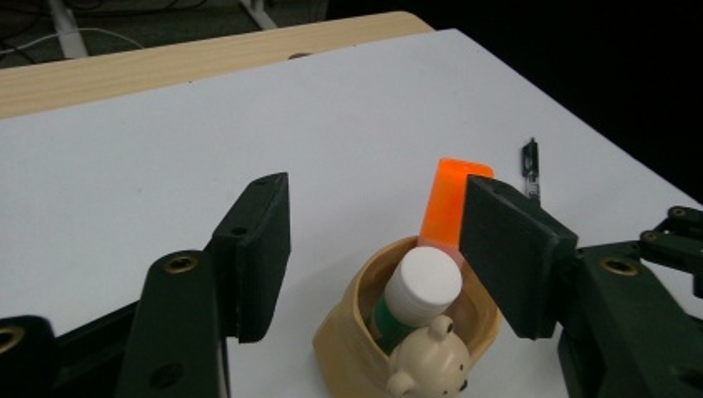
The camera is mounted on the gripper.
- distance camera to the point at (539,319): 8 centimeters.
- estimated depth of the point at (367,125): 36 centimeters.
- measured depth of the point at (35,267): 22 centimeters.
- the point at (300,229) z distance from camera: 27 centimeters.
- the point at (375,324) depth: 17 centimeters.
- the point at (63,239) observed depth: 23 centimeters.
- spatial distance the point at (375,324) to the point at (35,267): 21 centimeters.
